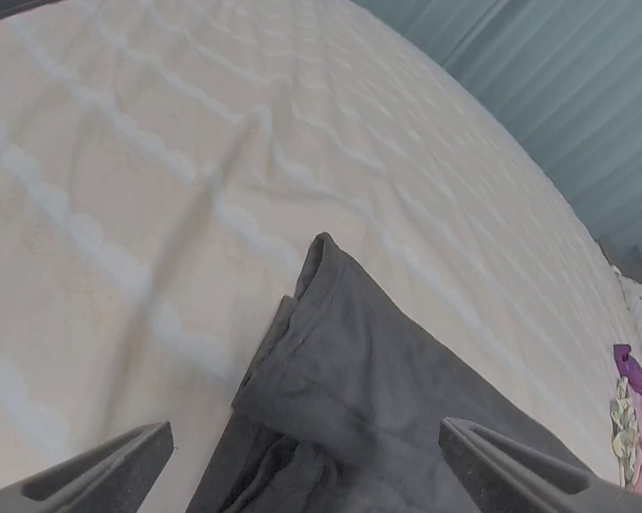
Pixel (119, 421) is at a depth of 94 mm.
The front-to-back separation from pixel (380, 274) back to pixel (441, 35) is 865 mm.
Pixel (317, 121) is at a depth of 286 mm.
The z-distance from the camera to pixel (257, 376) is 130 mm.
